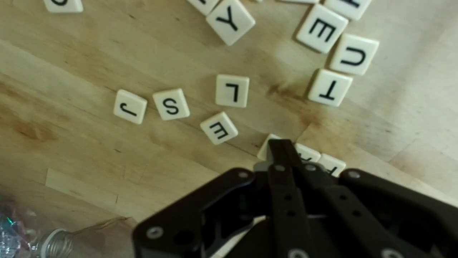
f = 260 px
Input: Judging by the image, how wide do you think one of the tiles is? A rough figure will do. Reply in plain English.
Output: From the image, the width of one of the tiles is estimated at 2 centimetres.
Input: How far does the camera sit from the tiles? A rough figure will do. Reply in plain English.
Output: The tiles appear at a camera distance of 16 centimetres.
